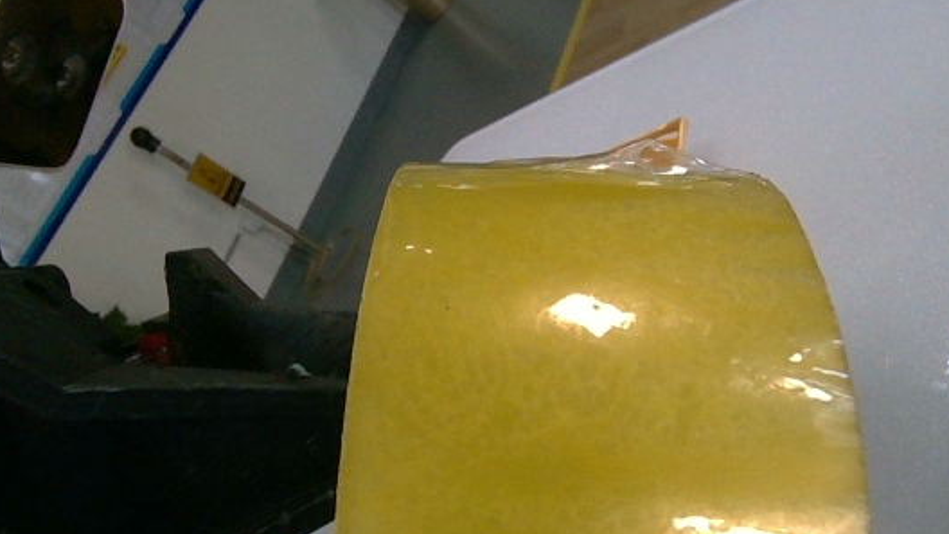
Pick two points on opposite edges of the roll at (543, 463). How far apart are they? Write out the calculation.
Real span ≈ 4.7 cm
Edge pixels: (342, 463), (863, 463)
Span in the image = 863 - 342 = 521 px
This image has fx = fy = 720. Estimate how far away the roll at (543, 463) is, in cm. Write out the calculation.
Distance from the camera = focal length · real span / span in the image = 720 · 4.7 / 521 = 6.5 cm
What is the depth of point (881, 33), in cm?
51.7
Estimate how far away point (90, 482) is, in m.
0.108
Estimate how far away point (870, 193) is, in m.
0.456
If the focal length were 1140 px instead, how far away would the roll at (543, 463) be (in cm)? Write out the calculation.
Distance from the camera = focal length · real span / span in the image = 1140 · 4.7 / 521 = 10.3 cm
